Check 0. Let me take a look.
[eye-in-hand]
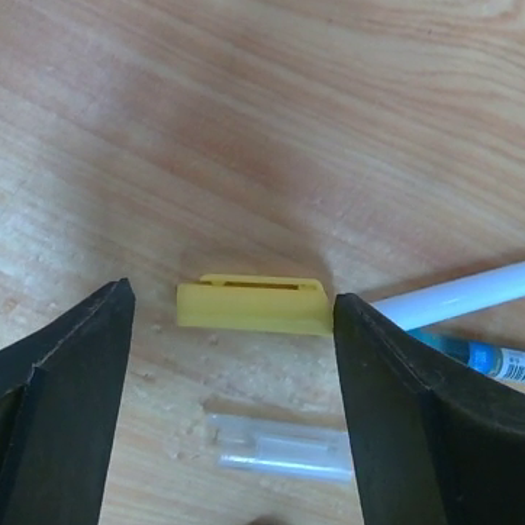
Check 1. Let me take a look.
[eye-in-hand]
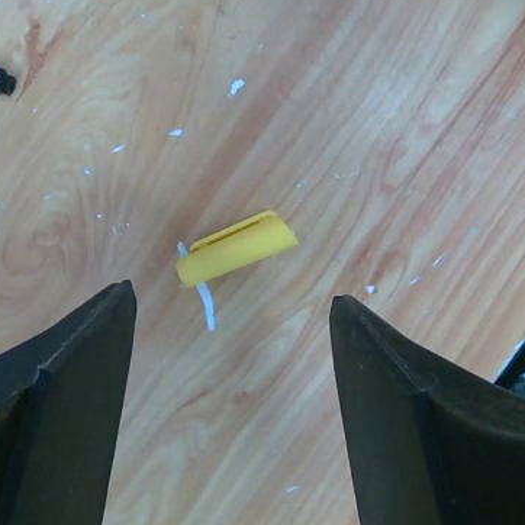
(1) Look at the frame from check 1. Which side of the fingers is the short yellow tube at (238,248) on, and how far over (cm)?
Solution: right: 0.2 cm
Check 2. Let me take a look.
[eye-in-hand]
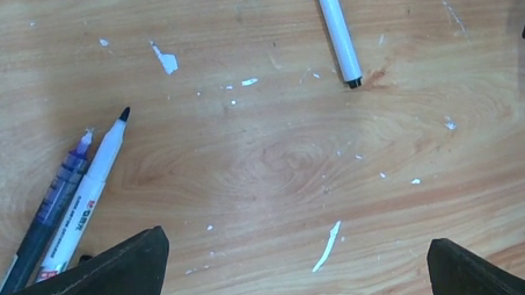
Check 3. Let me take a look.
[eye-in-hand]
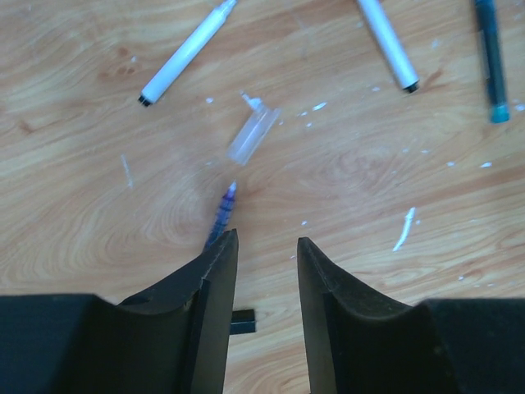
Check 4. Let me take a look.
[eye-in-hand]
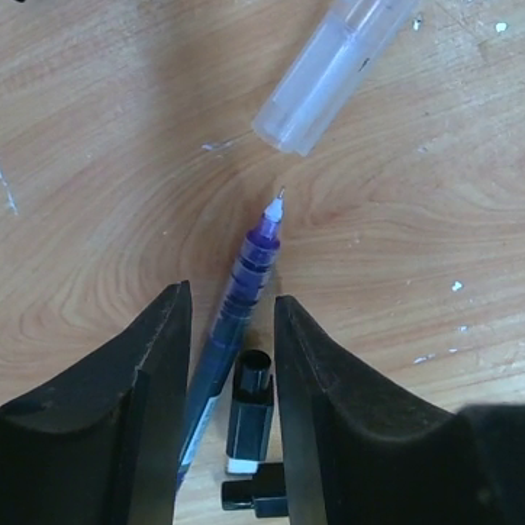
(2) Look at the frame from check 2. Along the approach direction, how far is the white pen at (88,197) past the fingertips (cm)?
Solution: 4.4 cm
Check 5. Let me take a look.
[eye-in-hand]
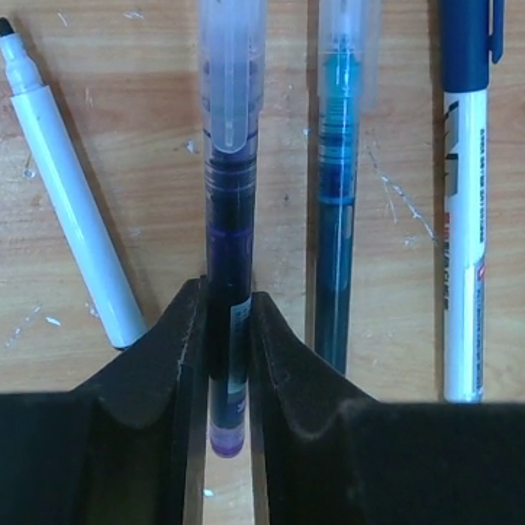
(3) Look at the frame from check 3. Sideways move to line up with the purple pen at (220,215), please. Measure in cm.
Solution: left: 3.2 cm
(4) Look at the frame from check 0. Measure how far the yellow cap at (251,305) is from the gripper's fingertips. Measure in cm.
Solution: 0.6 cm
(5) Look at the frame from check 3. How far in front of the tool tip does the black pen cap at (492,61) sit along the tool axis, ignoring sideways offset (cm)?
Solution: 11.6 cm
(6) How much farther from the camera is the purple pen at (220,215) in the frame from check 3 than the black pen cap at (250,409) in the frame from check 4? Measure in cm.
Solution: 5.6 cm
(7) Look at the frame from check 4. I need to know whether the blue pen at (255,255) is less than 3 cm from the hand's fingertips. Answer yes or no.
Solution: yes
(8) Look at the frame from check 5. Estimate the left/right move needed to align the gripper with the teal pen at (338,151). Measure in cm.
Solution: right: 2.6 cm
